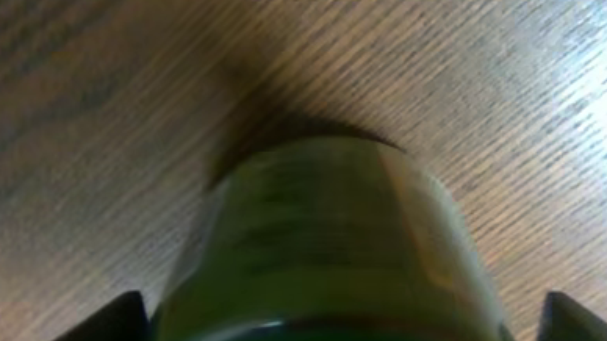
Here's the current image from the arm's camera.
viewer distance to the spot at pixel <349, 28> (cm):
10.7
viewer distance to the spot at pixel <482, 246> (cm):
13.2
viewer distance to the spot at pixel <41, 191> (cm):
12.9
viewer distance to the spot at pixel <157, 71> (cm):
11.3
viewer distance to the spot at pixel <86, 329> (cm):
8.2
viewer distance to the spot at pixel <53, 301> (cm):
14.6
